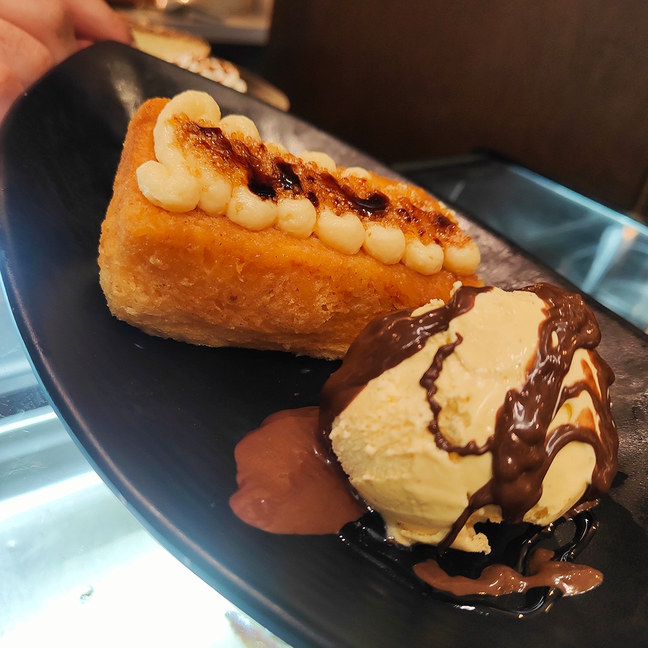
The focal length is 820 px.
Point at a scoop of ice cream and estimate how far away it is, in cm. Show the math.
Location: (476, 413)
Edges: (335, 452), (613, 377)
Size in pixels = sqrt((613 - 335)**2 + (452 - 377)**2) = 288 px
Real size ~ 6.1 cm
Depth = focal length * real size / size in pixels = 820 * 6.1 / 288 = 17.4 cm
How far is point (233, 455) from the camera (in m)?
0.17
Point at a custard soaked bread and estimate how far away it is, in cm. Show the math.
Location: (265, 238)
Edges: (110, 207), (477, 282)
Size in pixels = sqrt((477 - 110)**2 + (282 - 207)**2) = 375 px
Real size ~ 9.1 cm
Depth = focal length * real size / size in pixels = 820 * 9.1 / 375 = 19.9 cm
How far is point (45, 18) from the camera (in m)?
0.24
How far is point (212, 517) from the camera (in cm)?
16.0
